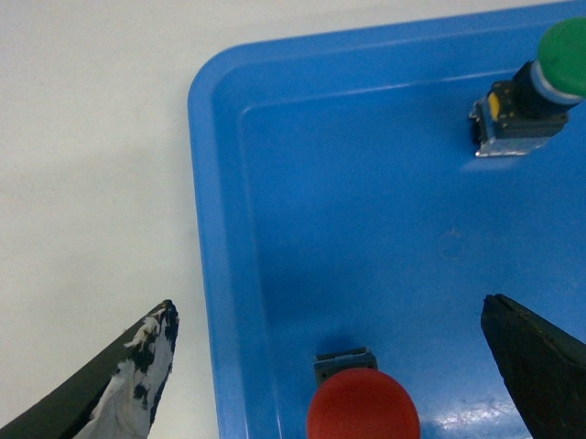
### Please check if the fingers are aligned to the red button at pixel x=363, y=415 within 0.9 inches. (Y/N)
N

